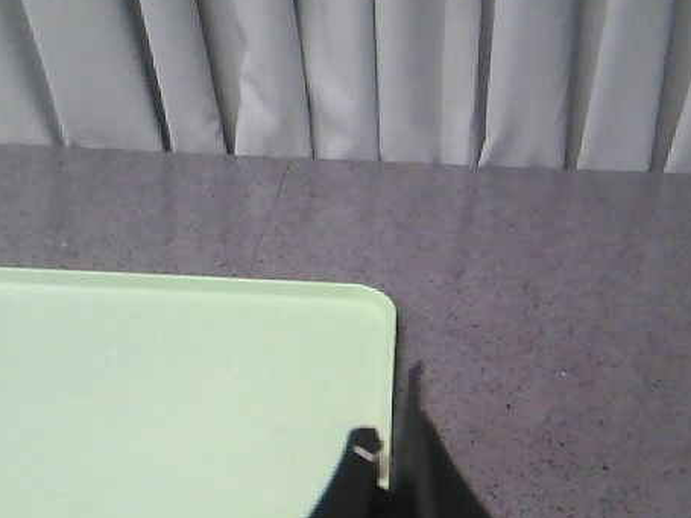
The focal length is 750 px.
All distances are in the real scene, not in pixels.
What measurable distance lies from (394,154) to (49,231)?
333 mm

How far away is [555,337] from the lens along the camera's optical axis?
0.510 meters

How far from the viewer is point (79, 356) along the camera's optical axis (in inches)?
19.24

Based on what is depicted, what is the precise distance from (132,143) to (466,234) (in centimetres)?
37.0

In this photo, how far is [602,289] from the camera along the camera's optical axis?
1.845 ft

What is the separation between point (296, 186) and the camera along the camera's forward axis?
715 millimetres

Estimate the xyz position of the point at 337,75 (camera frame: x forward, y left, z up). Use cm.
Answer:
(73.4, 0.7, 17.8)

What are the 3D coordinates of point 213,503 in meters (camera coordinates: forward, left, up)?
(0.388, 0.068, -0.126)

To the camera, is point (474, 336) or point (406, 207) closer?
point (474, 336)

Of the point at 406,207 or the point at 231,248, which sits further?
the point at 406,207

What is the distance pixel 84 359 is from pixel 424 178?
37.4 centimetres

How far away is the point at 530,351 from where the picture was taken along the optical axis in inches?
19.58

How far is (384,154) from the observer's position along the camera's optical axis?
76.9 cm

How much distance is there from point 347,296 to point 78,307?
0.188m

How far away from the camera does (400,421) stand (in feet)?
1.434

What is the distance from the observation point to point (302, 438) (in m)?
0.427

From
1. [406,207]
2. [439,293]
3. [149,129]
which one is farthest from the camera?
[149,129]

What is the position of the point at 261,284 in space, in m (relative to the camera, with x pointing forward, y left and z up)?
(0.547, 0.061, -0.019)

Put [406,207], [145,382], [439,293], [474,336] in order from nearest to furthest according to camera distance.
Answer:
1. [145,382]
2. [474,336]
3. [439,293]
4. [406,207]

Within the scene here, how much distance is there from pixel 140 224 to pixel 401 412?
1.039 ft

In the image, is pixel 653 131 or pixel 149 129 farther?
pixel 149 129

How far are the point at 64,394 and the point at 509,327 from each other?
0.292 m

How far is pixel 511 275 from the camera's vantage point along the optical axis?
1.901ft
